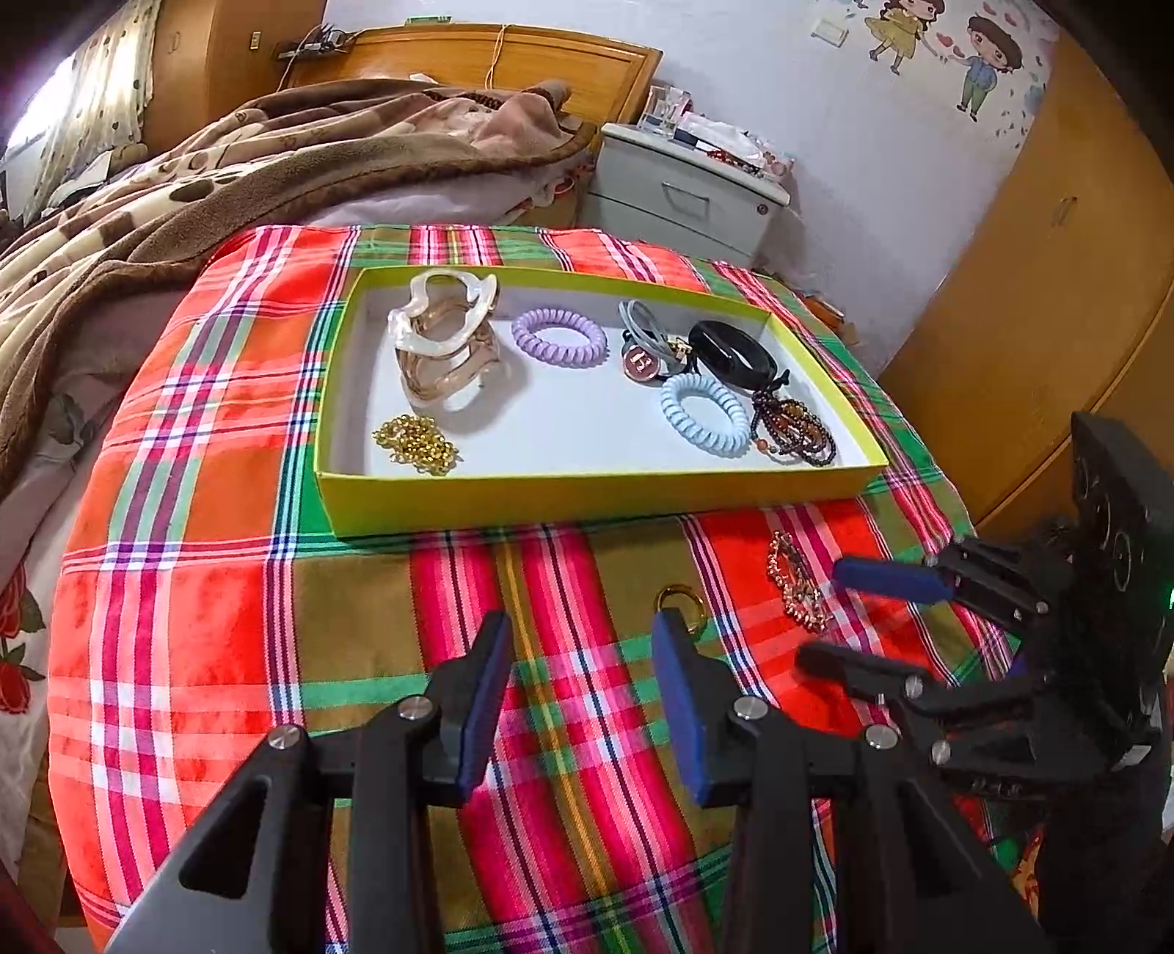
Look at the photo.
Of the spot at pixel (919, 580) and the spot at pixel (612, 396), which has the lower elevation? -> the spot at pixel (612, 396)
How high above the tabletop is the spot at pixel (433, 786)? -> ~5.9 cm
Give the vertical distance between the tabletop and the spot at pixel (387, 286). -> ~1.7 cm
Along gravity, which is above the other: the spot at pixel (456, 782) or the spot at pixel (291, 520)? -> the spot at pixel (456, 782)
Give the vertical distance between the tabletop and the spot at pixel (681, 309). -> ~1.6 cm
